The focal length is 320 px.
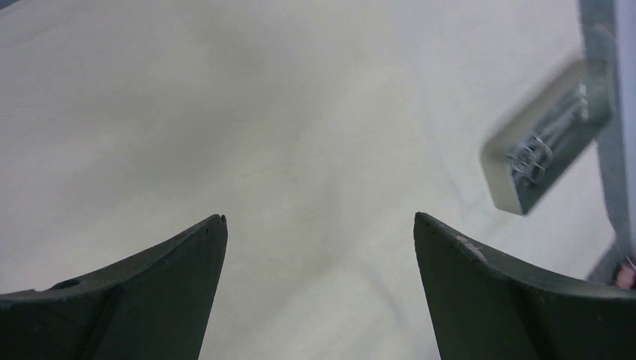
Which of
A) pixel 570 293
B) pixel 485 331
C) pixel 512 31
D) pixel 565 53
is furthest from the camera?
pixel 565 53

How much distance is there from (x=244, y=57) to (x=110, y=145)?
9.3 centimetres

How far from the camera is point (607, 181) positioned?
501mm

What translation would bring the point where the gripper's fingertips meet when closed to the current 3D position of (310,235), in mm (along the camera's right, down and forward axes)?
(-8, 24, 101)

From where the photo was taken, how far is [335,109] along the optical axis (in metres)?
0.24

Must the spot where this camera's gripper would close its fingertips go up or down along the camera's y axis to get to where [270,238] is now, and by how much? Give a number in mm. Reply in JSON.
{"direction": "down", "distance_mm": 23}

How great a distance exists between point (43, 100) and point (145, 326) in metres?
0.15

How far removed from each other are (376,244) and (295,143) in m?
0.12

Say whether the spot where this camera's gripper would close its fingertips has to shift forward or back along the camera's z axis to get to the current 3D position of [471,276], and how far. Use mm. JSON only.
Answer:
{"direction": "back", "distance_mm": 58}

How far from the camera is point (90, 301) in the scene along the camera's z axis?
0.06 metres

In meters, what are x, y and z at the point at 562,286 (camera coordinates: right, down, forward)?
(0.051, 0.022, 0.069)

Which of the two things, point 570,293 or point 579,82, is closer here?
point 570,293

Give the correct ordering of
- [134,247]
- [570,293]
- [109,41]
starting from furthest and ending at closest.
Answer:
[134,247], [109,41], [570,293]

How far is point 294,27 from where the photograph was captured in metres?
0.21

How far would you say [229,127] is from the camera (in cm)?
20.6

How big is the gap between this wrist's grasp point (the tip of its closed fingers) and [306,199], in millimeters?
94

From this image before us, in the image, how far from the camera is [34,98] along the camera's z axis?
15.9cm

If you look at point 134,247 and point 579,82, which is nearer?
point 134,247

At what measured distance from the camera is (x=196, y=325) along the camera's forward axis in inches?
4.43

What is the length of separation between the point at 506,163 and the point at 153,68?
313 mm

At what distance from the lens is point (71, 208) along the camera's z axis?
17.4 centimetres

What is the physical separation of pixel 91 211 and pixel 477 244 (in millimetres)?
194

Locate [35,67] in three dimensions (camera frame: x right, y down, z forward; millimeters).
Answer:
(-141, -55, 157)

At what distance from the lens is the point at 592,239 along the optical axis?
50.1 centimetres

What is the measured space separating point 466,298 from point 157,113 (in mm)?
181

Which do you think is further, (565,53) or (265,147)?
(565,53)

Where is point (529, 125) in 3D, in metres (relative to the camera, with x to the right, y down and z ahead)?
(0.218, -0.059, 0.340)
